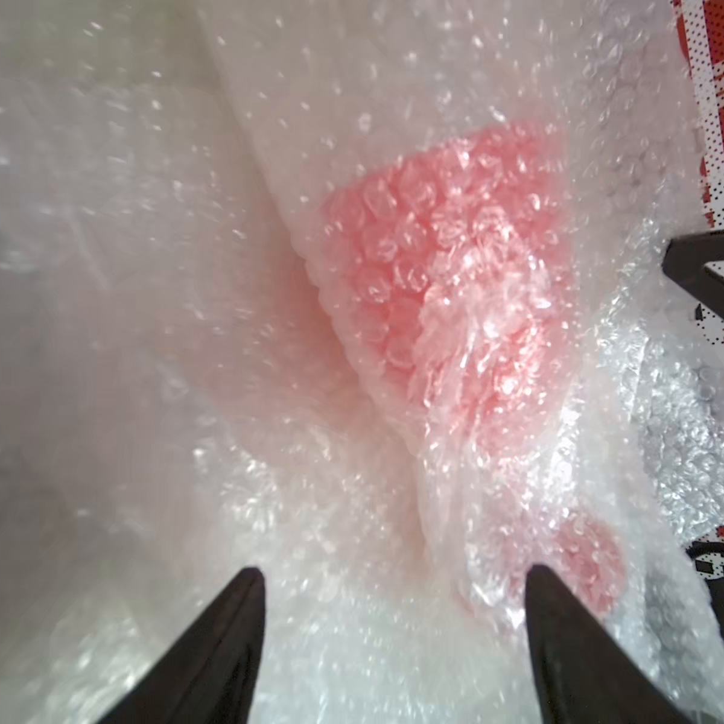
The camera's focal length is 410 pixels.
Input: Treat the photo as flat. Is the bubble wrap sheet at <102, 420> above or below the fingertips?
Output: above
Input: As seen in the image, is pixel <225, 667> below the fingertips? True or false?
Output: true
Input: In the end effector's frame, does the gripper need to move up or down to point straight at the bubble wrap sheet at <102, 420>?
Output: up
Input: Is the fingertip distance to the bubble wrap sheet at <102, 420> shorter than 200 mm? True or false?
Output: true
